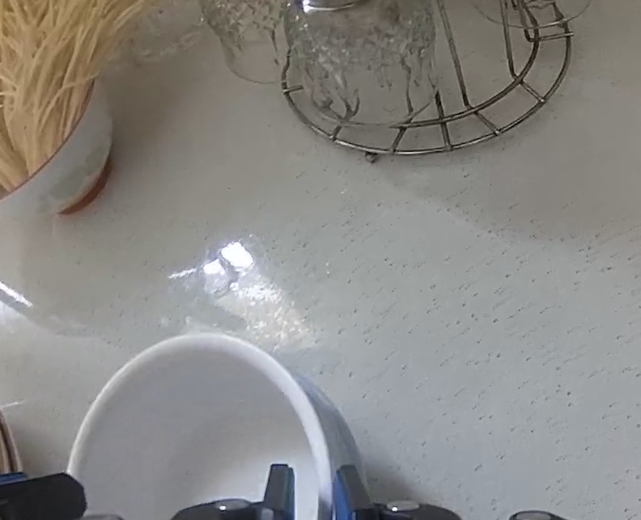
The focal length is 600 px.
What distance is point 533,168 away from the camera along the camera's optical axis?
28.1 centimetres

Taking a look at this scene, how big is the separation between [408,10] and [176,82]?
0.705ft

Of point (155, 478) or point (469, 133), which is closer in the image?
point (155, 478)

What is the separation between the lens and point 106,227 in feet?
1.168

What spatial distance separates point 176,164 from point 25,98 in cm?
10.3

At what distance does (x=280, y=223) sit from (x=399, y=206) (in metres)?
0.063

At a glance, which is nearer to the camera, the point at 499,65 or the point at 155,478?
the point at 155,478

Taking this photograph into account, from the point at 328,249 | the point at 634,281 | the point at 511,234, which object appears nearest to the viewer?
the point at 634,281

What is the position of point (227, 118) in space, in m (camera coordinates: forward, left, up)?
(0.365, 0.058, 0.089)

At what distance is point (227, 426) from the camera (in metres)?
0.196

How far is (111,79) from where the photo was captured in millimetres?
430

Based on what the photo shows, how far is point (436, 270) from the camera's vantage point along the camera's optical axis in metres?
0.272

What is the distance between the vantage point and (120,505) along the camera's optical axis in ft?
0.609

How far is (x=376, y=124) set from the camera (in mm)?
308

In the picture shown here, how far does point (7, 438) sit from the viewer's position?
0.259m

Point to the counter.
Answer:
[486,294]

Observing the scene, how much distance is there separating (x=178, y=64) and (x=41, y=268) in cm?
17.3

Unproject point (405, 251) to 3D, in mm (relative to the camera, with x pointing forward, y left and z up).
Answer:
(282, -40, 5)
